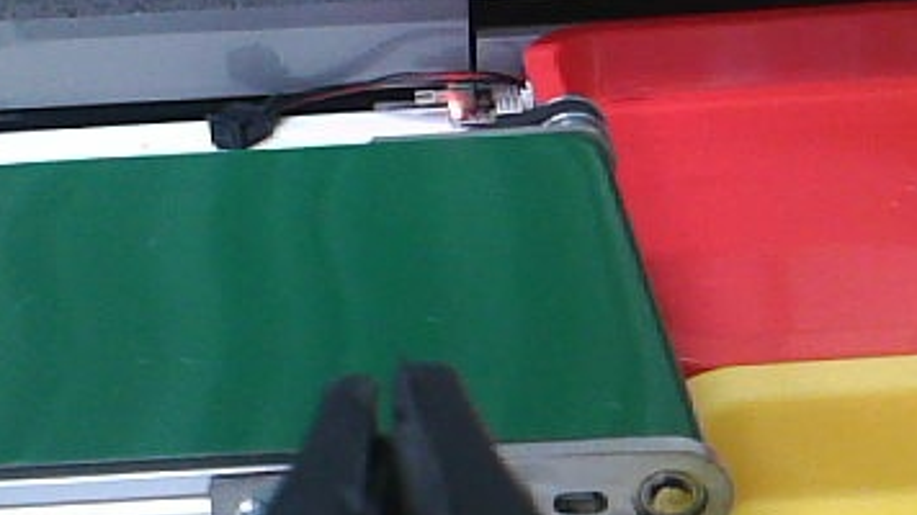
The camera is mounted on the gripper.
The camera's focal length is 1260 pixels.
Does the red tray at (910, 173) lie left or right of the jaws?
right

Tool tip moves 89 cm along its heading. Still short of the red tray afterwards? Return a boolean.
false

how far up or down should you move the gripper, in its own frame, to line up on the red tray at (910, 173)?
down: 12.2 cm

